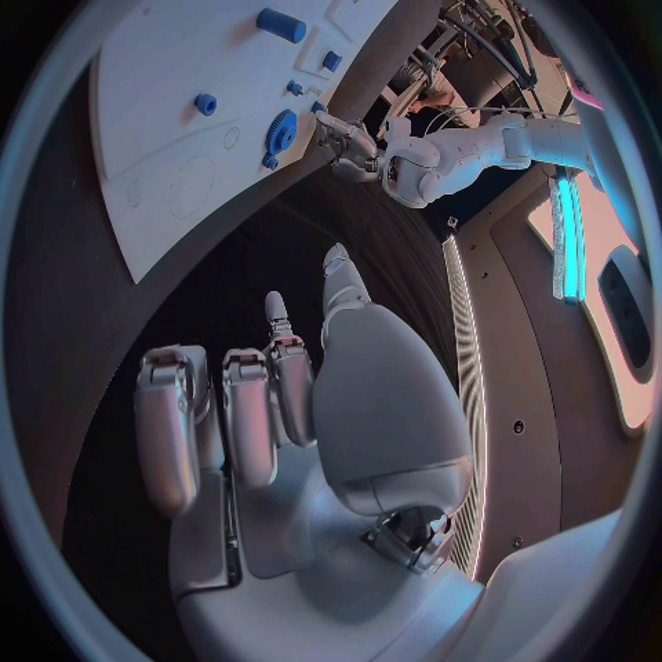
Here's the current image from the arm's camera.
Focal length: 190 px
**How much distance separates the camera from the point at (160,293)? Answer in a sentence.**
It's about 209 millimeters away.

**Measure the point at (160,293) to the point at (206,213), straight line. Tell me briefly.**
Looks like 118 millimeters.

**What depth would a depth sensor at the camera report for the point at (475,350)? Tell me briefly.**
About 1289 millimeters from the camera.

**How far does the camera sit from the point at (206,213)? Answer in a sentence.**
The point at (206,213) sits about 197 millimeters away.

**How much is the distance from the point at (282,131) to the point at (294,131)? Tell me briefly.**
Estimated: 30 millimeters.

